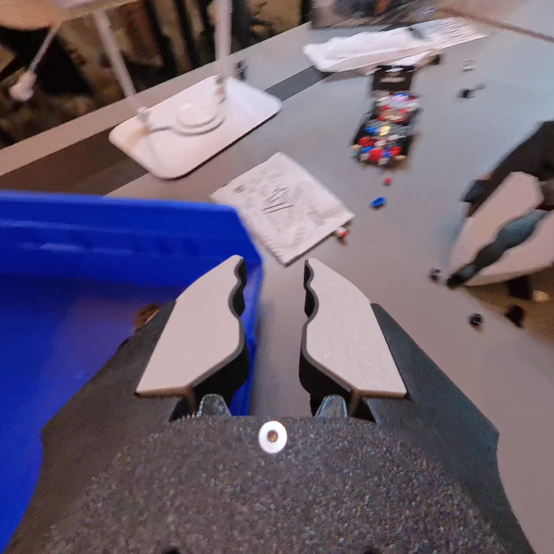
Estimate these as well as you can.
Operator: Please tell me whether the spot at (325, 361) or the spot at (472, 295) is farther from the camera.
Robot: the spot at (472, 295)
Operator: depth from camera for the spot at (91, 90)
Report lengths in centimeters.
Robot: about 174.4 centimetres
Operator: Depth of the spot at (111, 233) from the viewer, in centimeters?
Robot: about 17.6 centimetres
